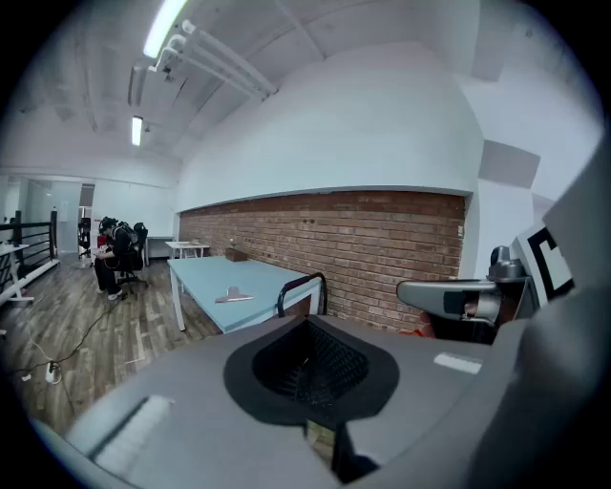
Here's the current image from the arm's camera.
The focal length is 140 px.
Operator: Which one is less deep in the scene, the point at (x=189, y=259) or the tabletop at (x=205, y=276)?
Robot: tabletop at (x=205, y=276)
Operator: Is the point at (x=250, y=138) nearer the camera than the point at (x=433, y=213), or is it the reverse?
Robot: point at (x=433, y=213)
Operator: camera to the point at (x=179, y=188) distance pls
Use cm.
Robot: 318.7
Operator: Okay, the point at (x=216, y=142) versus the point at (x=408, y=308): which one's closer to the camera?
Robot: point at (x=408, y=308)
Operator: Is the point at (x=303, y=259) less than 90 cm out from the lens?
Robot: No
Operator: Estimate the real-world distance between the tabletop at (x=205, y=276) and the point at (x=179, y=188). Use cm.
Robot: 414.8
